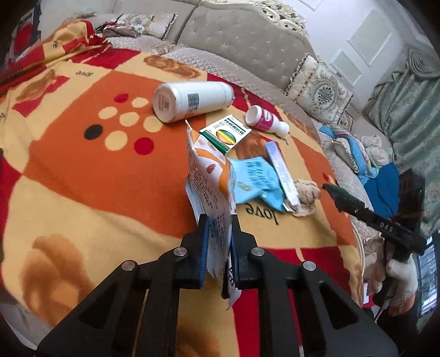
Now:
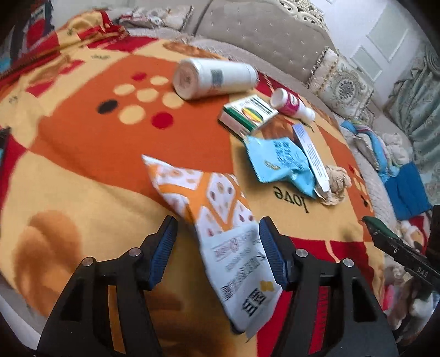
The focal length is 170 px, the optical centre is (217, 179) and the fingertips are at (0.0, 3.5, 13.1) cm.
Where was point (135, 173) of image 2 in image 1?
[124, 199]
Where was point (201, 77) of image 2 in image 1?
[179, 102]
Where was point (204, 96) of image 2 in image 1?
[182, 119]
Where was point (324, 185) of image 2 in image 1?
[293, 200]
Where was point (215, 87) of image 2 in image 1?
[192, 111]
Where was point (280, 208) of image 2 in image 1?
[251, 222]
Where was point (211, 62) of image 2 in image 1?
[188, 85]
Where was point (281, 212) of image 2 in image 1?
[251, 226]
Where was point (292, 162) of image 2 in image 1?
[262, 182]
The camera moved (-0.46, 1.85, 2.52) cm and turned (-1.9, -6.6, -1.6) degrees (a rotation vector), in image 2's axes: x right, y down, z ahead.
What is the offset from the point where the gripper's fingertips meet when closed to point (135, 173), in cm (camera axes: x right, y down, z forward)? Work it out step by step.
Same point in image 1: (124, 199)
Lens distortion: too large to triangulate
Estimated depth ≈ 14.2 cm
Right of the camera ≈ -7.5 cm
Down from the camera ≈ -0.6 cm
From the fingertips = (right, down, depth) − fingertips = (-7.5, -0.6, 14.2) − (0.0, 3.5, 13.1) = (-7.5, -4.1, 1.1) cm
Would the fingertips close on that exact spot? no
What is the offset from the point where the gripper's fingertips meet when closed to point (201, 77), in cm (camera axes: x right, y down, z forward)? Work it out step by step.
Same point in image 1: (179, 102)
Lens distortion: too large to triangulate
Estimated depth ≈ 19.3 cm
Right of the camera ≈ -2.1 cm
Down from the camera ≈ -13.4 cm
From the fingertips = (right, down, depth) − fingertips = (-2.1, -13.4, 19.3) − (0.0, 3.5, 13.1) = (-2.1, -16.9, 6.2) cm
Would the fingertips close on that exact spot? no
